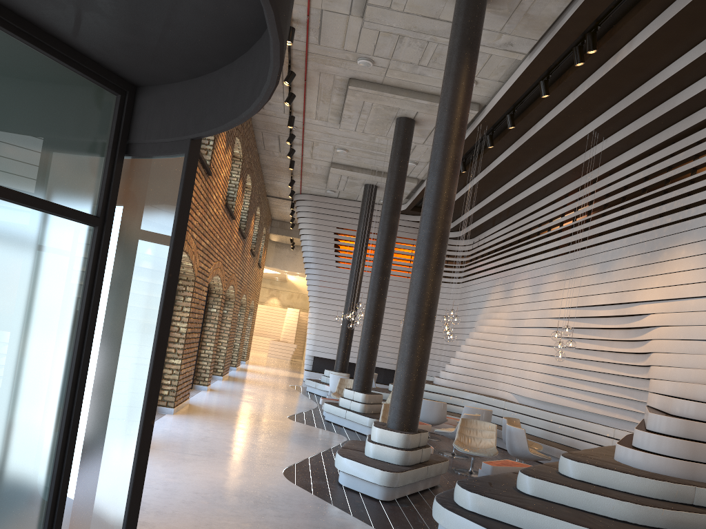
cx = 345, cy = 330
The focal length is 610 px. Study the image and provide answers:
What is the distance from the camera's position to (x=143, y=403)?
272 centimetres

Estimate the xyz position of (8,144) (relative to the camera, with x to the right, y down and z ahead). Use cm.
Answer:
(-137, -75, 247)

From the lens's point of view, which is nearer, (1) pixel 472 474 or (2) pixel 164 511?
(2) pixel 164 511

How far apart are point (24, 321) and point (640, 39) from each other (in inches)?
302

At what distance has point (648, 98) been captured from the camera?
8318 mm

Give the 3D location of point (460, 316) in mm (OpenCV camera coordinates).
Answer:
(3443, -411, 18204)

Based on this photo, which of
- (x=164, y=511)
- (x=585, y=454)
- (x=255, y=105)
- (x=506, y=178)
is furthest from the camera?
(x=506, y=178)

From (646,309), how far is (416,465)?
4.21 meters

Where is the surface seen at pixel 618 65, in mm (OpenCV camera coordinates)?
(3558, -3460, 7926)

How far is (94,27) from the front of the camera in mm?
2395

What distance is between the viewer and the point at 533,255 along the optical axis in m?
13.4

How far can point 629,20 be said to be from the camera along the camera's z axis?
7.22m

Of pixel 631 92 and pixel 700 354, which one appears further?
pixel 631 92

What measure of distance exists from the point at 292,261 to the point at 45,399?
98.7 ft

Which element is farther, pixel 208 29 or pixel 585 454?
pixel 585 454

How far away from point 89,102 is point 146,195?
0.47 meters

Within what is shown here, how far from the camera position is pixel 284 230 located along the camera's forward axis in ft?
85.0

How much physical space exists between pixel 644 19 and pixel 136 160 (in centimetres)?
678

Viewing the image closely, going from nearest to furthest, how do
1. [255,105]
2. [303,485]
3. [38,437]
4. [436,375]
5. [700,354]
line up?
[255,105], [38,437], [303,485], [700,354], [436,375]

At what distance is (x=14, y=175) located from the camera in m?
2.51

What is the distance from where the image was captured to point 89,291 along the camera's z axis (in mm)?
2917

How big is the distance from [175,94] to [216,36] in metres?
0.61

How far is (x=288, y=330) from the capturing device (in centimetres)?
3519
